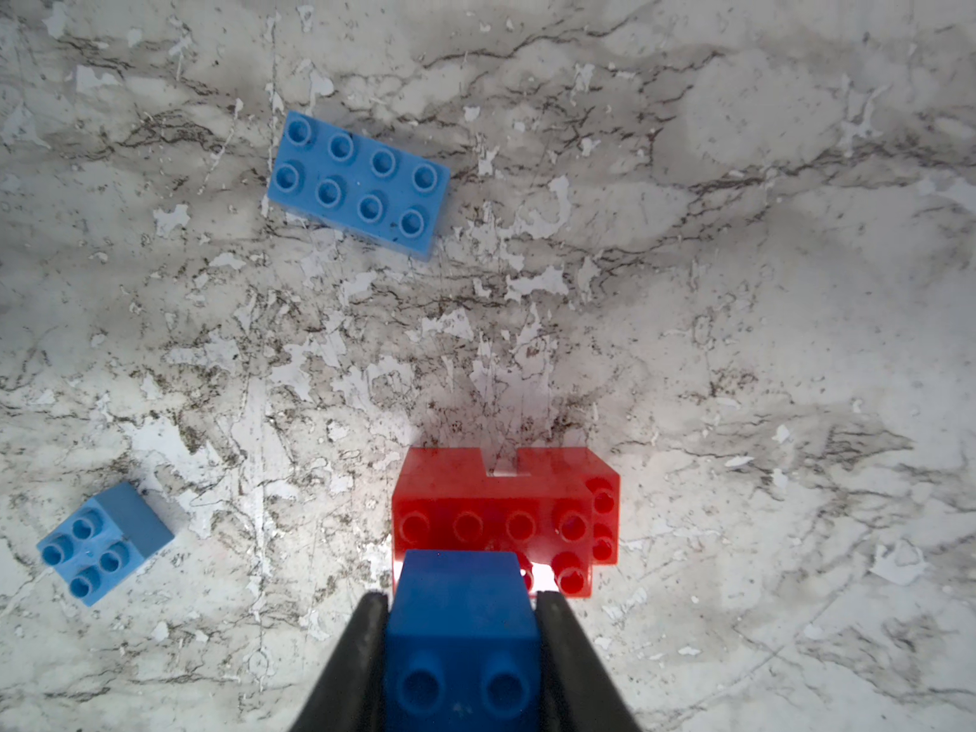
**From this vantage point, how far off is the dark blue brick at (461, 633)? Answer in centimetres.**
7.7 centimetres

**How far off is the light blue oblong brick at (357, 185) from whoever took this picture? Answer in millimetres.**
161 millimetres

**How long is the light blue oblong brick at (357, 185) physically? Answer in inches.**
2.5 inches

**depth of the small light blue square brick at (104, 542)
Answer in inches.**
6.8 inches

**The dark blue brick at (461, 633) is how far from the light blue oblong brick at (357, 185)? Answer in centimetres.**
14.4 centimetres

